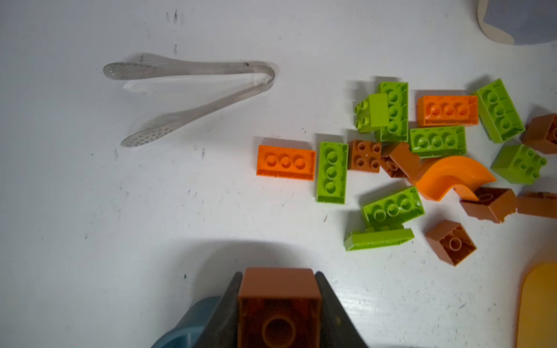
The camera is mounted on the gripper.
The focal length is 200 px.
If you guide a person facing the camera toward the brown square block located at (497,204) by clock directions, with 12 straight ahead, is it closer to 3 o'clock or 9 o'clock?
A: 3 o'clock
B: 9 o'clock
B

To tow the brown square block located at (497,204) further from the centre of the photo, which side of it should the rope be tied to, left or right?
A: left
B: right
B

